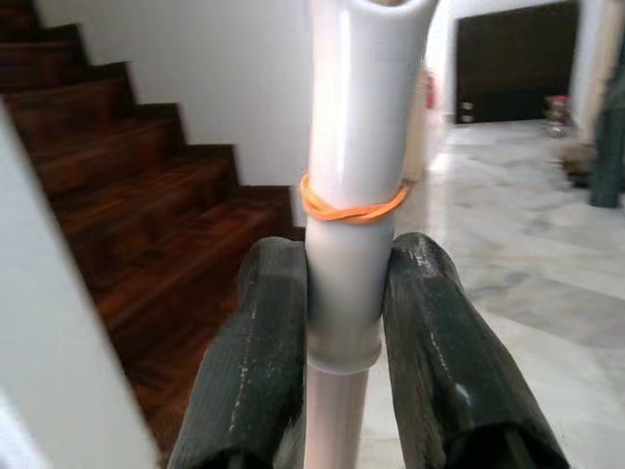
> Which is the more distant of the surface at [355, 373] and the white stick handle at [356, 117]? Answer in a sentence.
Between the surface at [355, 373] and the white stick handle at [356, 117], the one lying at greater depth is the surface at [355, 373].
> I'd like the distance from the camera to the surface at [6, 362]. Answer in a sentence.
The scene depth at the surface at [6, 362] is 48.9 cm.
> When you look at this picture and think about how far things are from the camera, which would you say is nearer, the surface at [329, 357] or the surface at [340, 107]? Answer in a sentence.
Measured from the camera, the closer of the surface at [329, 357] and the surface at [340, 107] is the surface at [340, 107].
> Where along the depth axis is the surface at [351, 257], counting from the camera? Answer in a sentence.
Measured from the camera, the surface at [351, 257] is 8.1 cm away.
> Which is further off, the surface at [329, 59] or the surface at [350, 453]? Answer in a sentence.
As for the surface at [329, 59] and the surface at [350, 453], the farther away is the surface at [350, 453].
